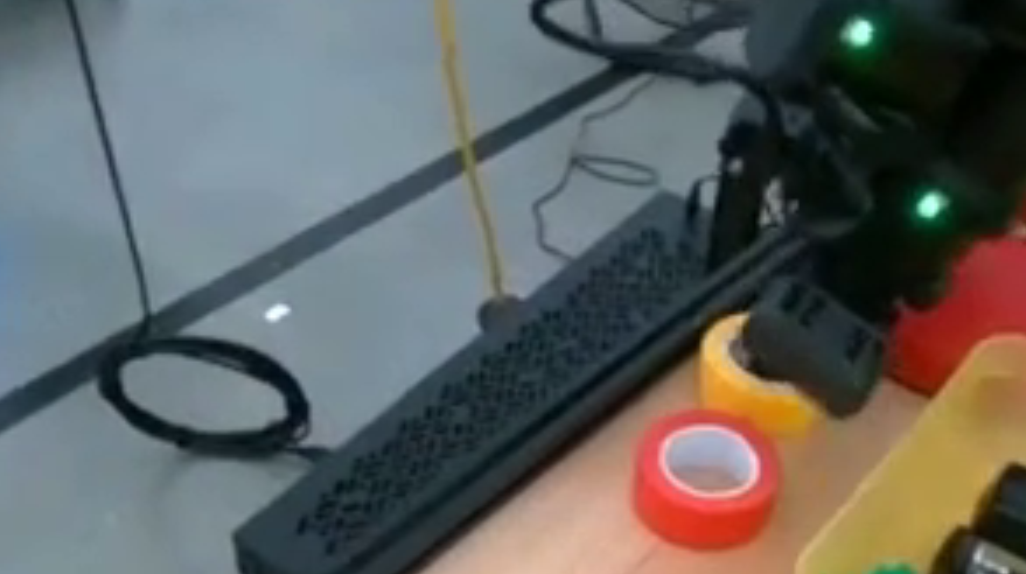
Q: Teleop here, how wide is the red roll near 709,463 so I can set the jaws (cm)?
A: Around 6.0 cm, I'd say.
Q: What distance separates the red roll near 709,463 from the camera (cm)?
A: Its depth is about 49.0 cm.
